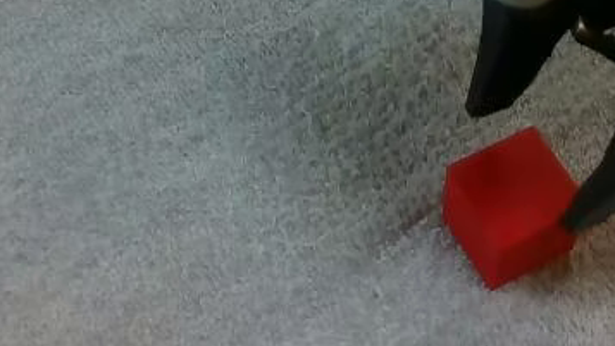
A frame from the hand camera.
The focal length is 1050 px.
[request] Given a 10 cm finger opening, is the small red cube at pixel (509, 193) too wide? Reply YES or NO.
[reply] NO
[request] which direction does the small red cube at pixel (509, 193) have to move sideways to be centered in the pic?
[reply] left
